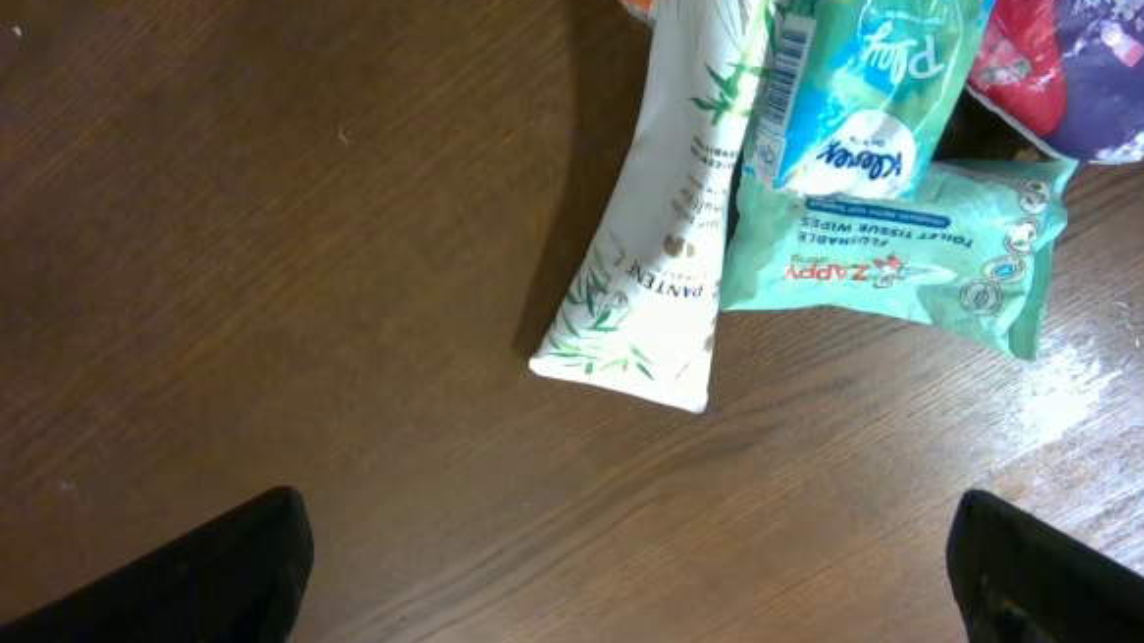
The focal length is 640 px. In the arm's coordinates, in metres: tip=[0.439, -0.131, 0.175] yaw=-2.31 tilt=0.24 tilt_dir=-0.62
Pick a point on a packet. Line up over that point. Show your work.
Packet: pixel (630, 340)
Spot straight below the gripper: (635, 313)
Error right in the image ≈ -0.001 m
Error up in the image ≈ -0.012 m
Image right, in the arm's axes = (cos(yaw), sin(yaw)) = (cos(-2.31), sin(-2.31)) = (-0.674, -0.739)
Image up, in the arm's axes = (-sin(yaw), cos(yaw)) = (0.739, -0.674)
Move = error right × image right + error up × image up = -0.001 × (-0.674, -0.739) + (-0.012) × (0.739, -0.674) = (-0.008, 0.009) m
Goal = tip + move = (0.439, -0.131) + (-0.008, 0.009) = (0.431, -0.122) m
Distance to move = √((-0.008)² + 0.009²) = 0.012 m
Lined up to begin with (within 0.02 m)? 0.012 < 0.02, so yes
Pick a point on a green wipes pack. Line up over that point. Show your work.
Green wipes pack: pixel (935, 261)
Spot straight below the gripper: (635, 313)
Error right in the image ≈ 0.109 m
Error up in the image ≈ 0.020 m
Image right, in the arm's axes = (cos(yaw), sin(yaw)) = (cos(-2.31), sin(-2.31)) = (-0.674, -0.739)
Image up, in the arm's axes = (-sin(yaw), cos(yaw)) = (0.739, -0.674)
Move = error right × image right + error up × image up = 0.109 × (-0.674, -0.739) + 0.020 × (0.739, -0.674) = (-0.059, -0.094) m
Goal = tip + move = (0.439, -0.131) + (-0.059, -0.094) = (0.380, -0.225) m
Distance to move = √((-0.059)² + (-0.094)²) = 0.111 m
Lined up to begin with (within 0.02 m)? 0.111 ≥ 0.02, so no
